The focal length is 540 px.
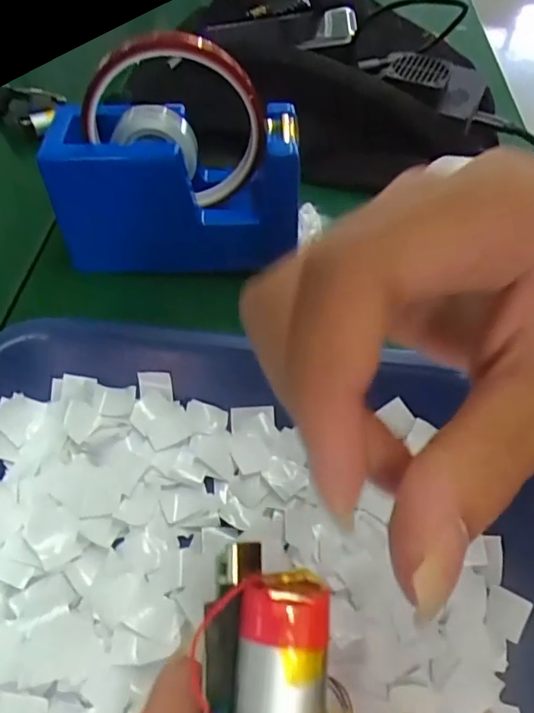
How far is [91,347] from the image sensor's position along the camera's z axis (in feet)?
0.81

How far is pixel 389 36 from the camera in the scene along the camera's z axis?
0.45 metres

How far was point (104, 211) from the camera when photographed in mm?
284

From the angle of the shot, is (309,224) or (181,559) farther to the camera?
(309,224)

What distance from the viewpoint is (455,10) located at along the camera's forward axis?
355 mm

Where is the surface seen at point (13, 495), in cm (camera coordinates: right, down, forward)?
(-9.9, 5.5, 21.3)

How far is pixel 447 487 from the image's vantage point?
9.8 cm

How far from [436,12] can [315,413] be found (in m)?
0.36

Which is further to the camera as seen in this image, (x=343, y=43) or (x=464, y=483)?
(x=343, y=43)

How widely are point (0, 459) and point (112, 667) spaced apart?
97 millimetres

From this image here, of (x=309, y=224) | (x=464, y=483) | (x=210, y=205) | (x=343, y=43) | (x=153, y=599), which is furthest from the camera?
(x=343, y=43)

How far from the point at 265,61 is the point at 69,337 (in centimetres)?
24.6

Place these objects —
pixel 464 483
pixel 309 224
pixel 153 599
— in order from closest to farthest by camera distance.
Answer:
1. pixel 464 483
2. pixel 153 599
3. pixel 309 224

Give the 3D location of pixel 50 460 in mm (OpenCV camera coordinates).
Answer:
(-91, 44, 227)

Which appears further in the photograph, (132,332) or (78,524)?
(132,332)

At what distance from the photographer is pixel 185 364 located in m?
0.25

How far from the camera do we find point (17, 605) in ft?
0.63

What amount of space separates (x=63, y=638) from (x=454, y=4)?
1.334 feet

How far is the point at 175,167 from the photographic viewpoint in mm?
266

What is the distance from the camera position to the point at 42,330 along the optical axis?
243mm

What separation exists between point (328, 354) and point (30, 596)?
0.534 feet

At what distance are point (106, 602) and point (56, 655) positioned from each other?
22mm

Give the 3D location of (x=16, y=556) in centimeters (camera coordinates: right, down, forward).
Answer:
(-9.4, 7.5, 20.4)
